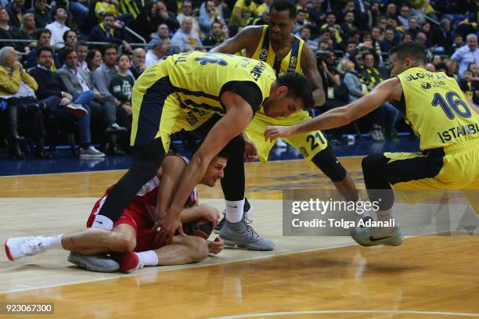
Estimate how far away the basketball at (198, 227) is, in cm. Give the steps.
Edges: (182, 224), (212, 231)
Physical span ≈ 20.2 cm
Span in the image = √((212 − 182)² + (231 − 224)²) = 31 px
Focal length ≈ 840 px
Depth = focal length × physical span / span in the image = 840 × 20.2 / 31 = 547.4 cm
